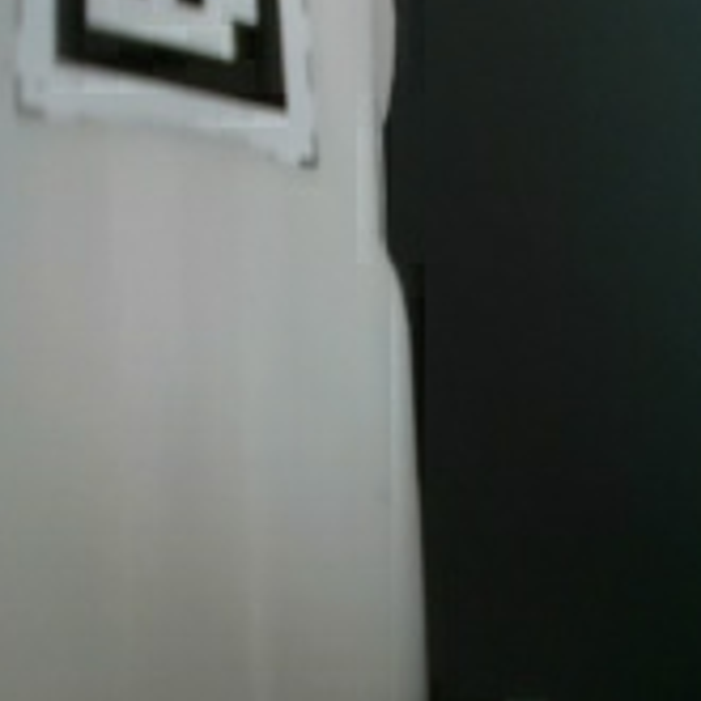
What's the distance from my viewpoint to the surface at (596,690)?
0.311 m
Straight-line distance, the surface at (494,48) to the surface at (596,690)?
0.173 m
Can you tell how far the surface at (490,367) is from the camera?
0.284 m
How far away from the viewer does the surface at (520,520) sit?
0.296 m
Work out how far the surface at (541,176) is from the camera's viewpoint.
0.276 m
